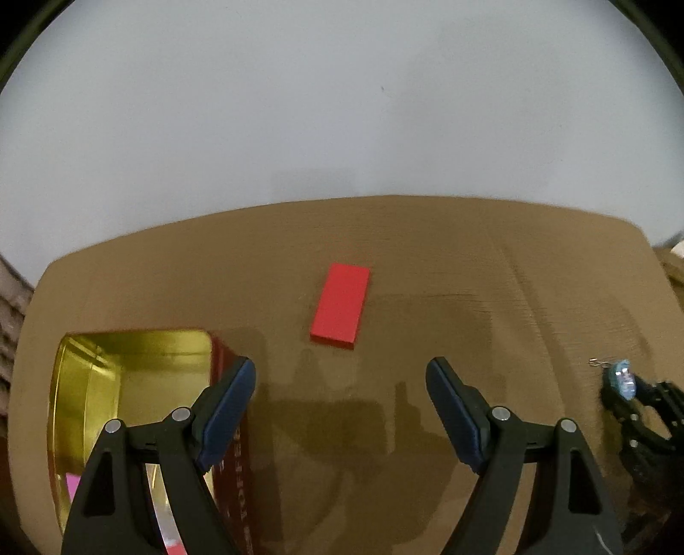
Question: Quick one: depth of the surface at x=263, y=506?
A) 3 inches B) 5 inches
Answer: B

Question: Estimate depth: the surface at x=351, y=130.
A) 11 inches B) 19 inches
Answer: A

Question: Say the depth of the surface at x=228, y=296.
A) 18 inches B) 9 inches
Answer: B

